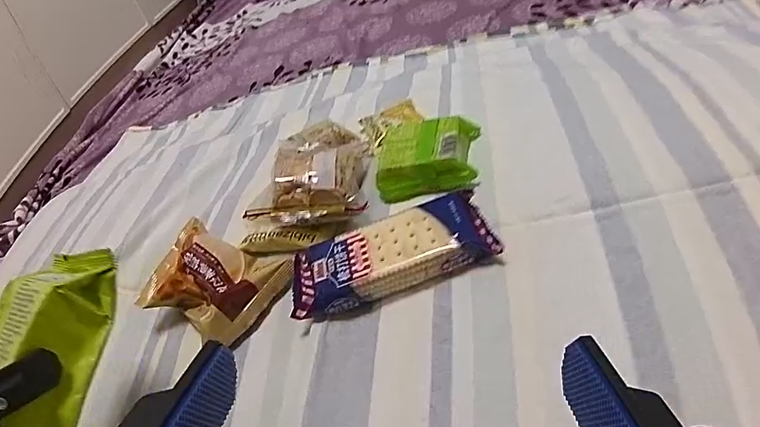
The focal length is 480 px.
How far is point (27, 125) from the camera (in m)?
0.77
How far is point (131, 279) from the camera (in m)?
0.38
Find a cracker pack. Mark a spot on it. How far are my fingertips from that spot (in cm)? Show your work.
Where the fingertips would meet: pixel (403, 346), depth ≈ 12.9 cm
Cracker pack: pixel (392, 258), depth ≈ 27.1 cm
Ahead = object depth − fingertip depth = 27.1 − 12.9 = 14.2 cm
Right of the fingertips ≈ -0.5 cm
Down from the fingertips ≈ -1.1 cm
Total distance = √(ahead² + right² + down²) = √(14.2² + (-0.5)² + (-1.1)²) = 14.3 cm
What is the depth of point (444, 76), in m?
0.49
